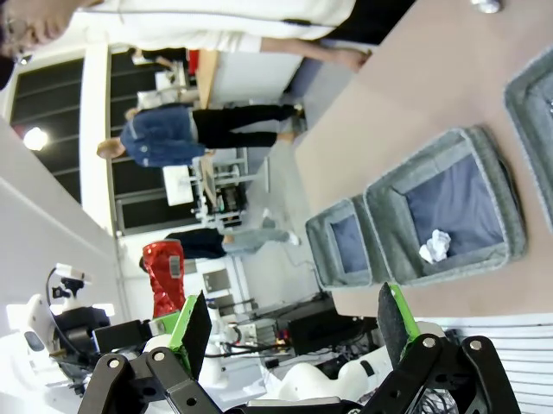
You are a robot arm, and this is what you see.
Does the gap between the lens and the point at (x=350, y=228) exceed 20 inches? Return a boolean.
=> True
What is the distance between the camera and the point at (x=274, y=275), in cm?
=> 463.3
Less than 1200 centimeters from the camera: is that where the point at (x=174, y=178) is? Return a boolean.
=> True
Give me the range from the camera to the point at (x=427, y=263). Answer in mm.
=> 593
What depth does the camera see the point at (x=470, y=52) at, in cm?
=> 40.3
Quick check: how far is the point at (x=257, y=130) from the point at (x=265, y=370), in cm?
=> 229.1
